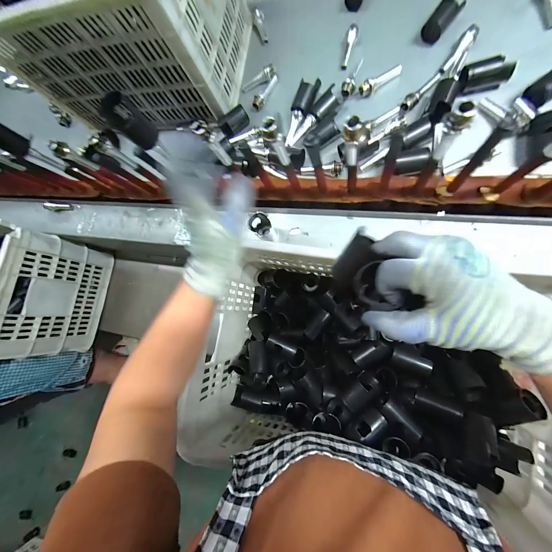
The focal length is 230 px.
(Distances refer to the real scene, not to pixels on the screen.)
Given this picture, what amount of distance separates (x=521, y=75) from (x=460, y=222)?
0.856 ft

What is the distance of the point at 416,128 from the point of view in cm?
40.8

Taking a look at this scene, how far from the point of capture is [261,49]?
54.4 cm

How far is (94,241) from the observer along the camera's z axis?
729 mm

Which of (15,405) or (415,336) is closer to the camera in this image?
(415,336)

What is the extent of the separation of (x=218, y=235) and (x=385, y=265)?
168 millimetres

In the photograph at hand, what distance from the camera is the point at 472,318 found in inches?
6.73

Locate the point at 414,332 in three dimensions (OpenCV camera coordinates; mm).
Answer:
(115, 47, 196)

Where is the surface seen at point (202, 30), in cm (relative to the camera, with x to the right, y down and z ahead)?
(-12.9, -43.0, 41.1)

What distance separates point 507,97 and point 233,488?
0.666 metres

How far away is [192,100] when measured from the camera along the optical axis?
1.623ft

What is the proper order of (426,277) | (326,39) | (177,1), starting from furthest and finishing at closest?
(326,39)
(177,1)
(426,277)

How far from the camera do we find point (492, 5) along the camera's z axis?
1.366 feet

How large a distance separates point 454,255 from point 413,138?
1.101 feet

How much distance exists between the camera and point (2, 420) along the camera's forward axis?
2.160 ft

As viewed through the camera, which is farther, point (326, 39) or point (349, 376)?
point (326, 39)

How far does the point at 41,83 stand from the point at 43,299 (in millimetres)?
506

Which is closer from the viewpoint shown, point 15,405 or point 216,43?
point 216,43

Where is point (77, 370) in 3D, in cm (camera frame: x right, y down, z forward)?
(-68.4, 32.6, 80.9)

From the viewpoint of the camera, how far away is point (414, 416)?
398mm

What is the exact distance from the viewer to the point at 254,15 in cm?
53.5

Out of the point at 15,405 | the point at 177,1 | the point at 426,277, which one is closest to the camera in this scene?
the point at 426,277

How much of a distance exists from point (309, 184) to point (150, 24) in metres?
0.350
